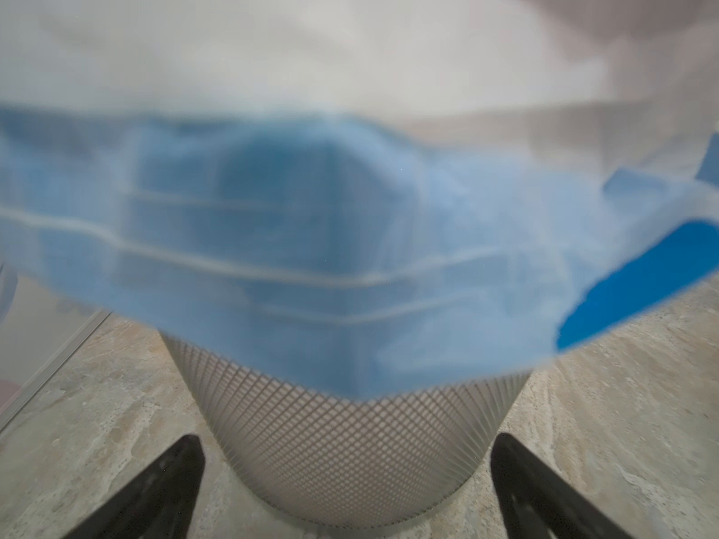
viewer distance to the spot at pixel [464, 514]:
17.6 cm.
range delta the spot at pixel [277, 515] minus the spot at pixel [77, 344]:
-10.9 cm.
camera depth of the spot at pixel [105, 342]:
28.5 cm.
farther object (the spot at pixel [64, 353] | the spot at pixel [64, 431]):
The spot at pixel [64, 353].
